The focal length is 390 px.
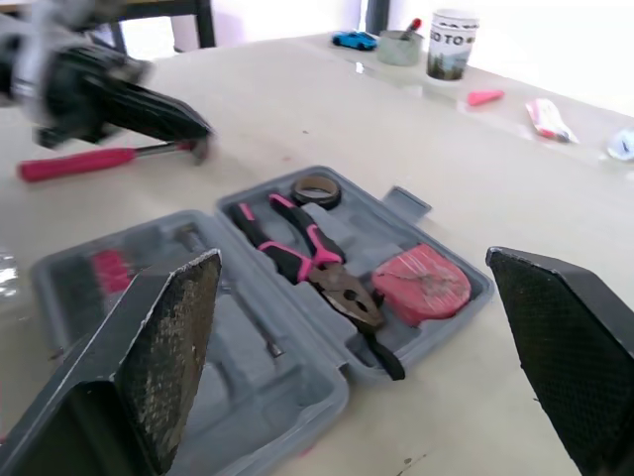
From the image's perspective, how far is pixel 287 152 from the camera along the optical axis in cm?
43.5

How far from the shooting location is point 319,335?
0.726ft

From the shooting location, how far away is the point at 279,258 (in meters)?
0.267

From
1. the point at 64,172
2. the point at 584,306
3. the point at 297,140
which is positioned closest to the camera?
the point at 584,306

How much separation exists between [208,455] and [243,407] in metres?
0.027

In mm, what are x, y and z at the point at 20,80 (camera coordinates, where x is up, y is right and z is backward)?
(103, -196, -247)

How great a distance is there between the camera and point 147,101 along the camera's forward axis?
26.6 cm

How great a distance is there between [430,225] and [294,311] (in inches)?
6.43

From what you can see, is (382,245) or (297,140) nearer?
(382,245)

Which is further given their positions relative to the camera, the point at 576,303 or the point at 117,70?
the point at 117,70

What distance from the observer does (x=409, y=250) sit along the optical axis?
283 millimetres

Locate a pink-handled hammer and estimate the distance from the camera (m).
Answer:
[74, 164], 0.376 m

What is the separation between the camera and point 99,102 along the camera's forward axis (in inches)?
10.24

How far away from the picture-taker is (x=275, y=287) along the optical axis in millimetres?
247

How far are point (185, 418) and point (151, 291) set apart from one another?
27 mm

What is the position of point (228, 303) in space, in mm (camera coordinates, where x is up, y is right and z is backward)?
(-41, -57, -238)

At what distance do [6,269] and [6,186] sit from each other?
0.433 feet

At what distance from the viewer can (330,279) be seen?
0.254 metres
